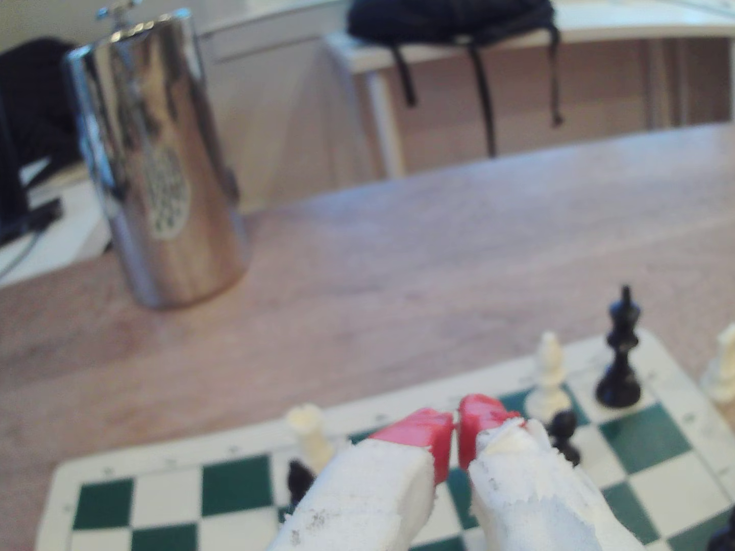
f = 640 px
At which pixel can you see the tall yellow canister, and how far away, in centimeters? I don't see any tall yellow canister in this image.
Depth of the spot at <18, 377> from the viewer? Tell me briefly. Maybe 39.3 centimetres.
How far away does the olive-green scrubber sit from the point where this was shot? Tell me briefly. There isn't an olive-green scrubber in this view.
Which is nearer in depth, the spot at <265, 182> or the shiny metal canister? Tell me briefly. That would be the shiny metal canister.
What depth does the camera see the spot at <435, 179> at? Tell me briefly. Estimated at 56.5 centimetres.
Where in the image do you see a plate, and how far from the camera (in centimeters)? I can't answer that: there isn't a plate in the photo.
